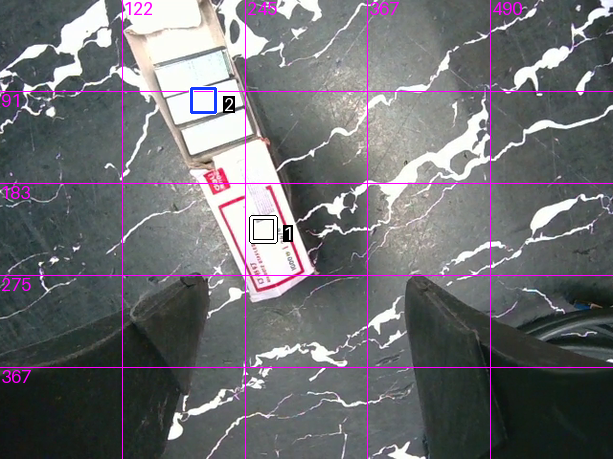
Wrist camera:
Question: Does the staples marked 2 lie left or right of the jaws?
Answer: left

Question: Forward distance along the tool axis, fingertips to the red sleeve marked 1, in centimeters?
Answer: 3.7

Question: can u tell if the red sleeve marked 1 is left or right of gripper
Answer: left

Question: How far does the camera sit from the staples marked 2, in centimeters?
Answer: 18.9

